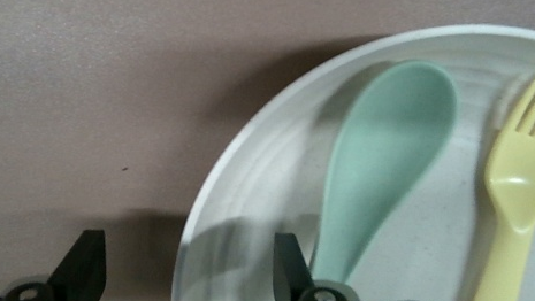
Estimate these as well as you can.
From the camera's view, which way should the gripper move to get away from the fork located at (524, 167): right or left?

left

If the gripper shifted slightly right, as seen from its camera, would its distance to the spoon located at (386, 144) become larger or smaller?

smaller

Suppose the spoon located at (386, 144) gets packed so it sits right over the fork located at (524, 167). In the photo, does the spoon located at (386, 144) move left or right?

right

